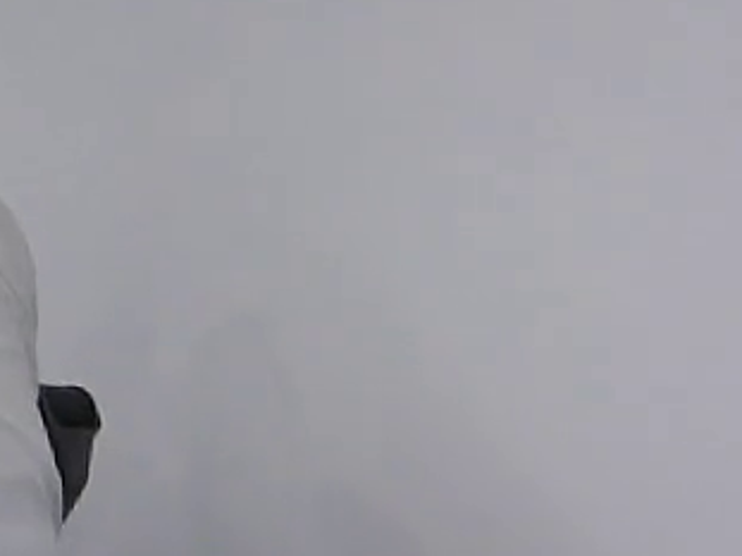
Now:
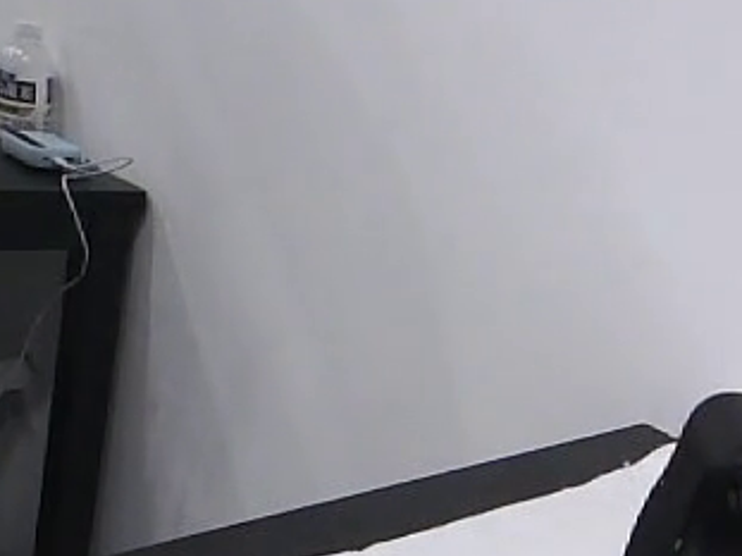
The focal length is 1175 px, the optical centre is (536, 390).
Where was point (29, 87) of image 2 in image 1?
out of view
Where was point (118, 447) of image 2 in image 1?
out of view
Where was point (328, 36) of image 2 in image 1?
out of view
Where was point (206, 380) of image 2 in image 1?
out of view
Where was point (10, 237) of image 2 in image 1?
out of view
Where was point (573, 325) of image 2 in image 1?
out of view
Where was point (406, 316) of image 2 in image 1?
out of view
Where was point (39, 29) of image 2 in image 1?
out of view
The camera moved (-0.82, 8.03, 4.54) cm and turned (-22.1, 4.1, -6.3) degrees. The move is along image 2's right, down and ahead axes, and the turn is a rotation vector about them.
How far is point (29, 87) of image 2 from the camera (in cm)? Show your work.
Same point in image 1: out of view, so can't triangulate
Depth by eye: about 150.6 cm
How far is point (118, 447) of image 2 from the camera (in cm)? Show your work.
Same point in image 1: out of view, so can't triangulate
Depth by eye: about 156.4 cm
